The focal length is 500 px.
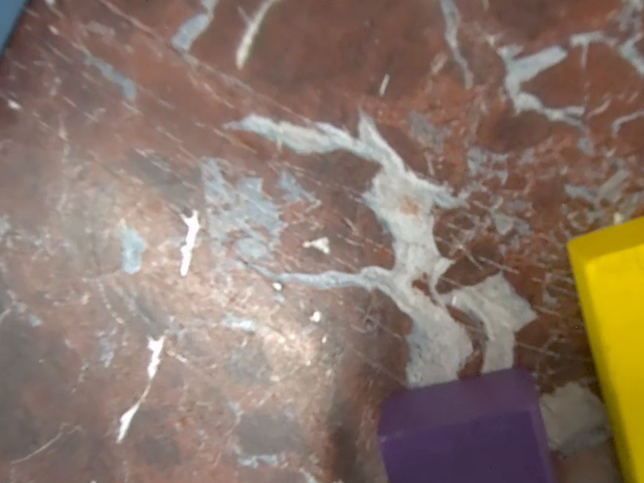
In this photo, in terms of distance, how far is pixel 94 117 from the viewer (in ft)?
0.343

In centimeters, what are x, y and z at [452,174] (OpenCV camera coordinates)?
(2.4, -1.1, 8.9)

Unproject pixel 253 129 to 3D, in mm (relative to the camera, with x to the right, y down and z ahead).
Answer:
(-11, -19, 97)

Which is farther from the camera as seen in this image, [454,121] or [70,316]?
[70,316]

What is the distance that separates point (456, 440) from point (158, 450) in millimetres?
67

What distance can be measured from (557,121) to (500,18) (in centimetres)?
1.9

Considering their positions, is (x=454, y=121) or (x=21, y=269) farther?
(x=21, y=269)

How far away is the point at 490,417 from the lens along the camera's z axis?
0.082 m

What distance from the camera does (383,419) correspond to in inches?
3.69

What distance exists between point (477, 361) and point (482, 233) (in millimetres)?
24

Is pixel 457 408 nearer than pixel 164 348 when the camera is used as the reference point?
Yes

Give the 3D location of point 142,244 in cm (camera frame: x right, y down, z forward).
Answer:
(-3.3, 0.1, 10.8)

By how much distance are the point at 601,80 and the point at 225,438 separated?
0.100 m

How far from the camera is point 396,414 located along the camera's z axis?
9.3 centimetres

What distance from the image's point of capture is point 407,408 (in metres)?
0.094

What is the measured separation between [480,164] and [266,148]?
3.9cm

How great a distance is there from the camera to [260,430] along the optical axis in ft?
0.365

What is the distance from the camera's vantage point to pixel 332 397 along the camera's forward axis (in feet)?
0.345

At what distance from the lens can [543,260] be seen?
8.7cm

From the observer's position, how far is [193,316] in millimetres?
109

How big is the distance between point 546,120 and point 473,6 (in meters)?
0.022
